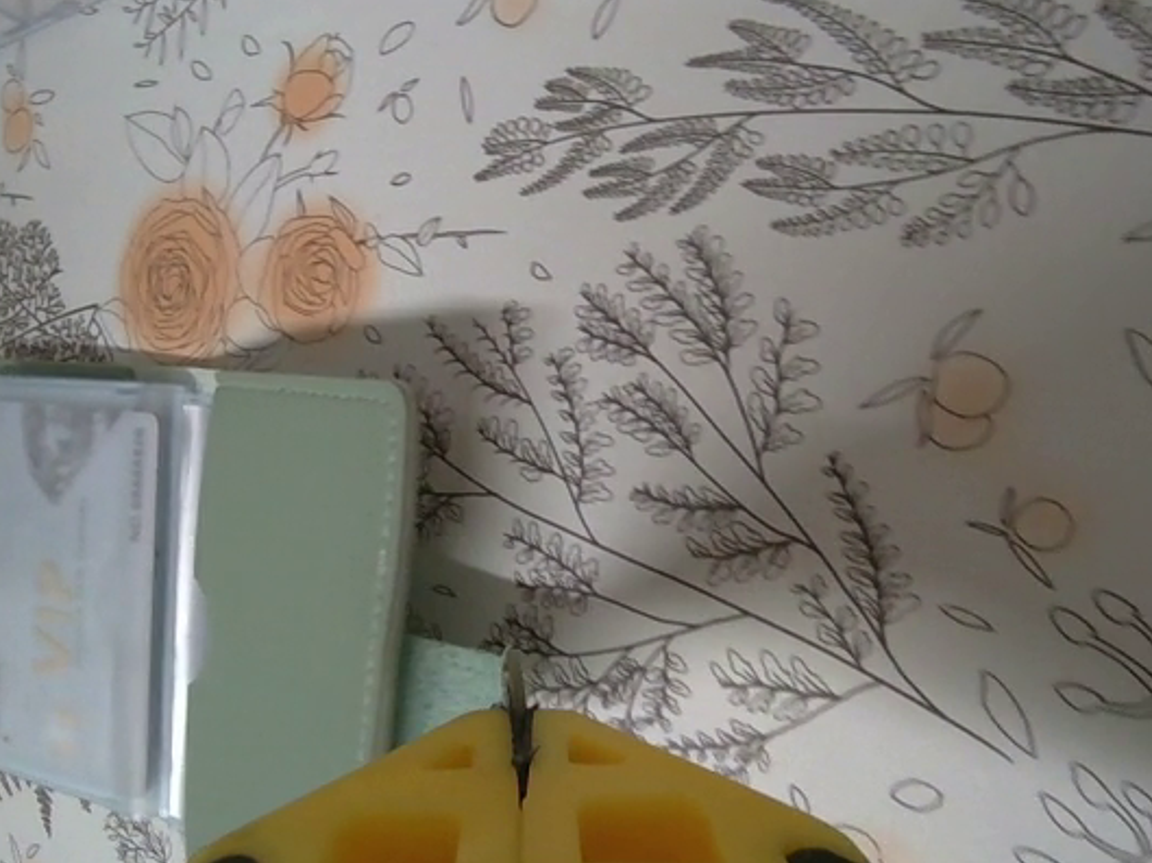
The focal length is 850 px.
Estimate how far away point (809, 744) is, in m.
0.126
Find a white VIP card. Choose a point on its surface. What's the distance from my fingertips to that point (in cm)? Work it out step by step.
Where the fingertips would meet: pixel (520, 754), depth ≈ 9.3 cm
White VIP card: pixel (64, 582), depth ≈ 19.9 cm
Ahead = object depth - fingertip depth = 19.9 - 9.3 = 10.6 cm
Right of the fingertips ≈ -10.6 cm
Down from the fingertips ≈ 0.0 cm
Straight-line distance = √(ahead² + right² + down²) = √(10.6² + (-10.6)² + 0.0²) = 15.0 cm
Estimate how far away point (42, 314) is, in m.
0.220
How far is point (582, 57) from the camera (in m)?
0.143
